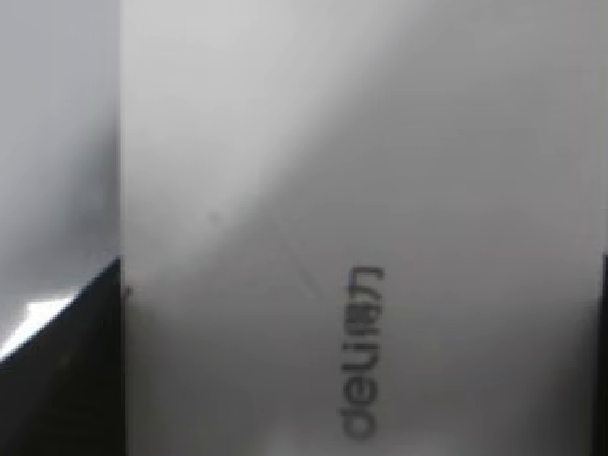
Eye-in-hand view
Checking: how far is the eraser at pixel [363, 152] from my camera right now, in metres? 0.102 m
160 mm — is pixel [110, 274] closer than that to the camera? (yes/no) yes
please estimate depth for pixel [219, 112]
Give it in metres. 0.103 m
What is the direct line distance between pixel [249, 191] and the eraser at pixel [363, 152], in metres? 0.016 m
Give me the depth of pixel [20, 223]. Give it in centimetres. 14.1 cm
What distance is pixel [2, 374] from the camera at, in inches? 3.5 in
